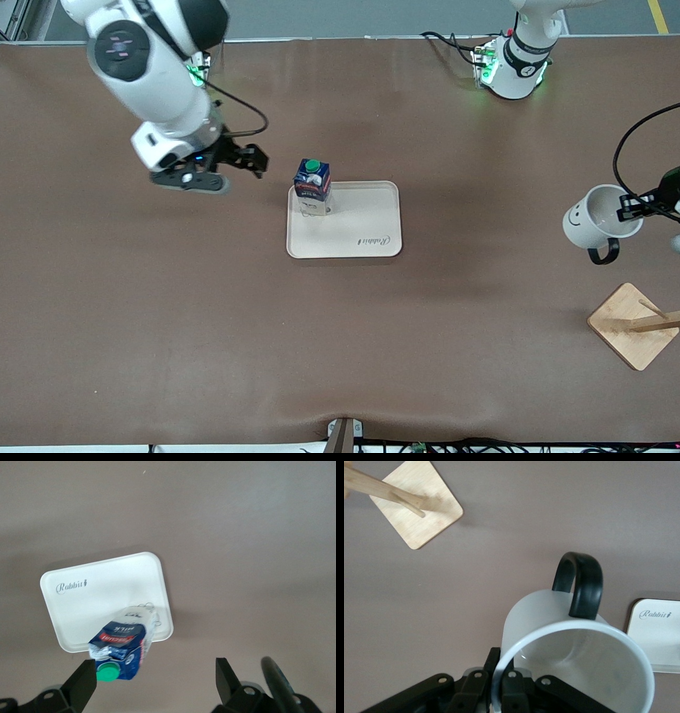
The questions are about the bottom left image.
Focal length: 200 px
sensor-to-carton at pixel 122,647 distance ... 301 millimeters
closer one (the tray at pixel 105,595, pixel 75,677) ... Pixel 75,677
Distance (the carton at pixel 122,647, the tray at pixel 105,595) ... 217 millimeters
